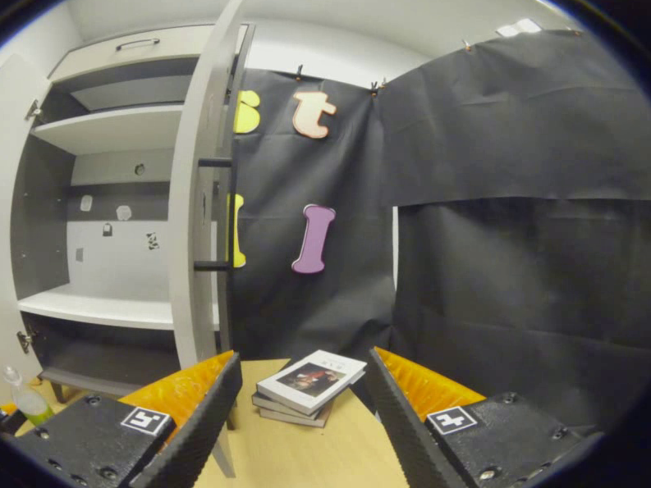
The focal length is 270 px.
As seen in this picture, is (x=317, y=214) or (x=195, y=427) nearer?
(x=195, y=427)

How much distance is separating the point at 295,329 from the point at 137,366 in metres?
0.63

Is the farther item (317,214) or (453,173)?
(317,214)

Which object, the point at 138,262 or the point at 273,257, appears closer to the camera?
the point at 138,262

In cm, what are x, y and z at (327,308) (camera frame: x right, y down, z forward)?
(1.0, 30.0, 103.8)

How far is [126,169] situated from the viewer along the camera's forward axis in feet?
1.75

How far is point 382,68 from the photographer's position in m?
1.08

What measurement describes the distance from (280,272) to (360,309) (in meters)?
0.39

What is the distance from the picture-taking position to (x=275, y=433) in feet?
1.60

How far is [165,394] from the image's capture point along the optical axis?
8.1 centimetres

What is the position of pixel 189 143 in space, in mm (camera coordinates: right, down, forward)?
(-95, -83, 154)

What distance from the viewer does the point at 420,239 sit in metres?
0.92

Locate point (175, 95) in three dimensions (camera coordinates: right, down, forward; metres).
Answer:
(-0.391, -0.465, 0.509)

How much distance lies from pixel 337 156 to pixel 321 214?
279mm

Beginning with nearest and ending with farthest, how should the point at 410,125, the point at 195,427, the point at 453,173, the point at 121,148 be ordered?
the point at 195,427
the point at 121,148
the point at 453,173
the point at 410,125

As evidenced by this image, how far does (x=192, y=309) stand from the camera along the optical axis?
0.17 meters

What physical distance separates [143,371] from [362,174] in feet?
3.62

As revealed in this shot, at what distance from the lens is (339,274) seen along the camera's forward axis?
3.425 feet

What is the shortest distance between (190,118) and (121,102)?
671 mm

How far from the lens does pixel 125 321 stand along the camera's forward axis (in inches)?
13.32

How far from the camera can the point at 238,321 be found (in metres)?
0.88

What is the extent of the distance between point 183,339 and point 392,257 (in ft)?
3.21

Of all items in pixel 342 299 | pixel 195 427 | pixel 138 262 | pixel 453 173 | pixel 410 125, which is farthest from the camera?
pixel 342 299
